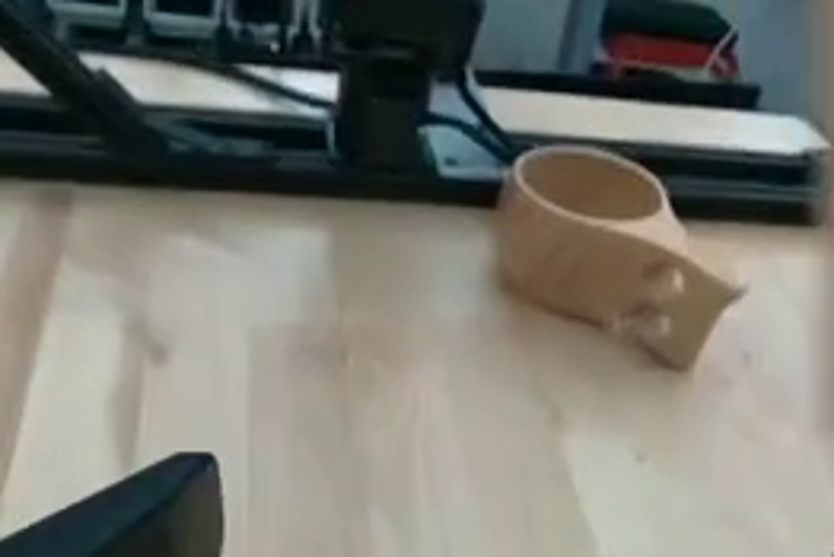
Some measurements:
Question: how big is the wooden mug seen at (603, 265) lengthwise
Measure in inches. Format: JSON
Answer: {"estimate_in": 5.3}

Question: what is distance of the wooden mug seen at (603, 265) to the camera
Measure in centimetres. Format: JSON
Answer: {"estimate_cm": 53.4}

